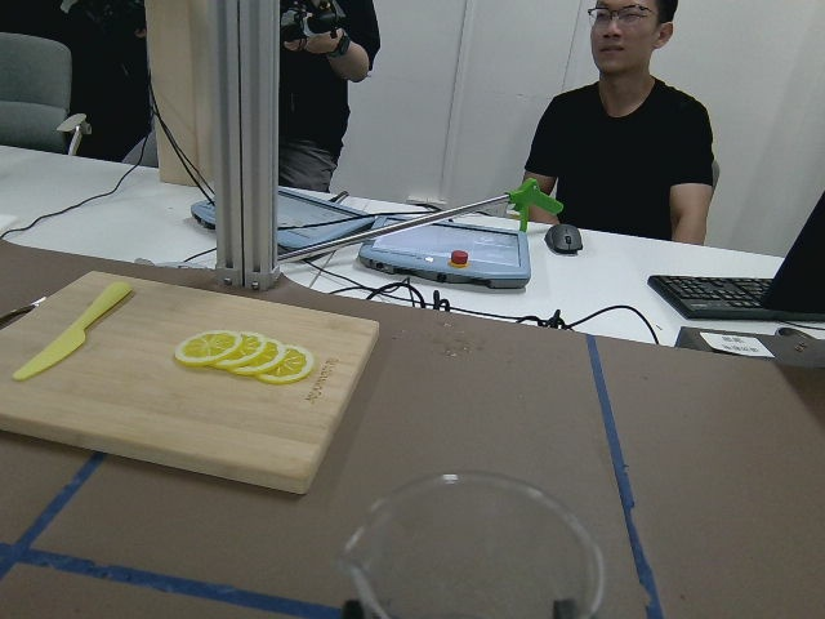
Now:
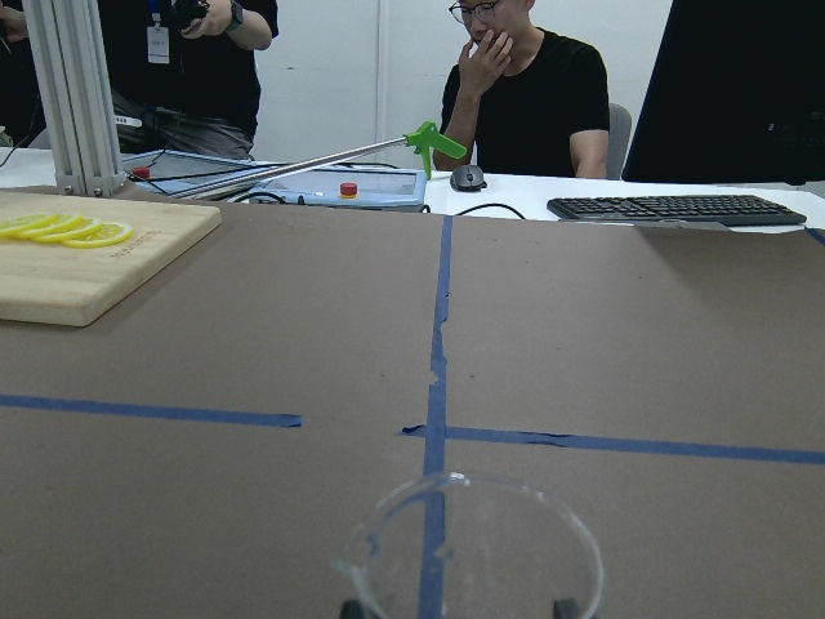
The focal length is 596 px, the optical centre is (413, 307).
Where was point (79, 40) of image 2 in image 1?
[259, 151]
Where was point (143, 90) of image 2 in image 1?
hidden
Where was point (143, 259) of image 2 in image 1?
[337, 406]
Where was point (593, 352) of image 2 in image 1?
[784, 565]
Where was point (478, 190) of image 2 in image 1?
[575, 253]
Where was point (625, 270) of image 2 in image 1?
[783, 434]
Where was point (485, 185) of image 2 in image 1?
[581, 247]
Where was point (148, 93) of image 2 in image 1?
hidden
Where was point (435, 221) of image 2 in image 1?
[578, 344]
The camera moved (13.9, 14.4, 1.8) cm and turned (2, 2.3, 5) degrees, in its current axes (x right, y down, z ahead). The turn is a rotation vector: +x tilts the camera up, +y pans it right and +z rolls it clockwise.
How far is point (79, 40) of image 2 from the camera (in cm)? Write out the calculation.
Same point in image 1: (259, 151)
Lens distortion: small
With the camera's turn undone = (259, 151) rotated by (-2, -2.3, -5) degrees = (222, 186)
Disparity in y = 186 - 40 = 146 px
Pixels from centre = 186 - 307 = -121 px
Depth = (focal length × move down - pixels from centre × move ahead) / disparity = (596 × 14.4 - (-121) × 1.8) / 146 = (8582.4 - (-217.8)) / 146 = 8800.2 / 146 = 60.3 cm
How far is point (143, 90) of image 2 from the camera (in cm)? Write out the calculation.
Same point in image 1: hidden, so can't triangulate
Estimated depth ≈ 156.7 cm
